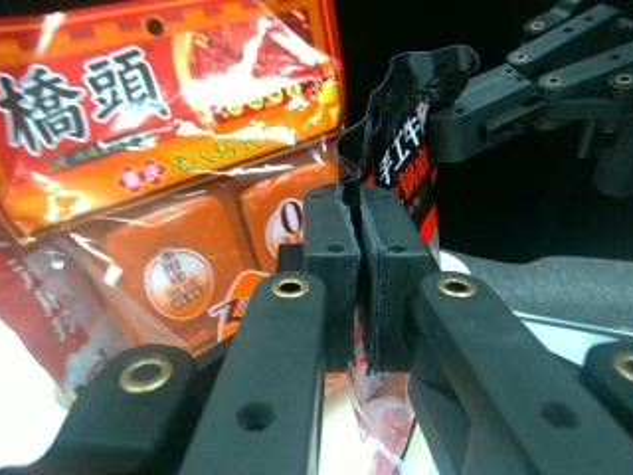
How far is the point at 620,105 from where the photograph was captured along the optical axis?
14.9 centimetres

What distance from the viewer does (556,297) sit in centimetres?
130.5

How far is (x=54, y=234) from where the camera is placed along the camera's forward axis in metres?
0.185

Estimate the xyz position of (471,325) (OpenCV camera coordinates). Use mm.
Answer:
(24, 14, 66)

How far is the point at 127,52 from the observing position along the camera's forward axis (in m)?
0.192

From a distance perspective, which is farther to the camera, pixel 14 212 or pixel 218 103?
pixel 218 103

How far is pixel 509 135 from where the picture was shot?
169 mm

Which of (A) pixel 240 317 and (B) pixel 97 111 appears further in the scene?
(A) pixel 240 317

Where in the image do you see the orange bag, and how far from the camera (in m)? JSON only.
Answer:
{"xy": [129, 109], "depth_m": 0.194}

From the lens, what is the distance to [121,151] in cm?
19.4

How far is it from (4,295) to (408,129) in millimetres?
192

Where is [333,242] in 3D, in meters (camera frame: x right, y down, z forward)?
(0.004, 0.001, 0.091)

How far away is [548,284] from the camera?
4.426 ft

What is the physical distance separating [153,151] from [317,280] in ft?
0.487

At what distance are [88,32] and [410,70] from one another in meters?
0.139

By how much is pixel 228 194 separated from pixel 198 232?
0.078 ft

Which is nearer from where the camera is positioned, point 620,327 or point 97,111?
point 97,111

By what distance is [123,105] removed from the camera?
19.3cm
